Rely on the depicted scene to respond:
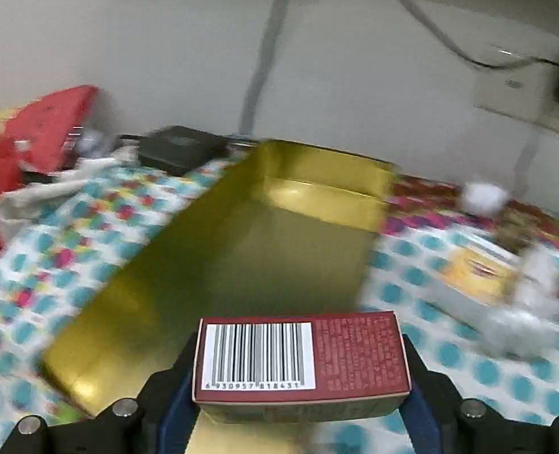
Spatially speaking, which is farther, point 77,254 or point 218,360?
point 77,254

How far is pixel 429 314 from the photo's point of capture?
0.847 ft

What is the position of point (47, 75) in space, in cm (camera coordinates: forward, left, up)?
(54.4, 47.3, 31.2)

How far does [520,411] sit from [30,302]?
0.41 metres

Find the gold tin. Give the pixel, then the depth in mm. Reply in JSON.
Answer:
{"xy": [237, 262], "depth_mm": 307}

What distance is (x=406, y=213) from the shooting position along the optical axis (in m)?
0.38

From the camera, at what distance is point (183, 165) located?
43.0cm

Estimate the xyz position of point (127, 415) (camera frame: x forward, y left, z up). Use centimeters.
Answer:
(7.0, 3.8, -4.5)

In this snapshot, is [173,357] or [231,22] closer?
[173,357]

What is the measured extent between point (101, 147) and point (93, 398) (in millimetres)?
457

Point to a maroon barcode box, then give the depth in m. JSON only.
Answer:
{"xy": [302, 359], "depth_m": 0.095}

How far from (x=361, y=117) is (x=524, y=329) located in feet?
1.09

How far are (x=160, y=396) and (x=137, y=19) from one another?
1.820 feet

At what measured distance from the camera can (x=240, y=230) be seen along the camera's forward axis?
1.129 feet

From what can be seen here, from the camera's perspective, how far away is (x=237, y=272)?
0.977 ft

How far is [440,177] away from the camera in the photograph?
44.7 centimetres

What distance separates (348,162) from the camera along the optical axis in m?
0.38

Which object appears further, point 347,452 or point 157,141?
point 157,141

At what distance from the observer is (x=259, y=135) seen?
503mm
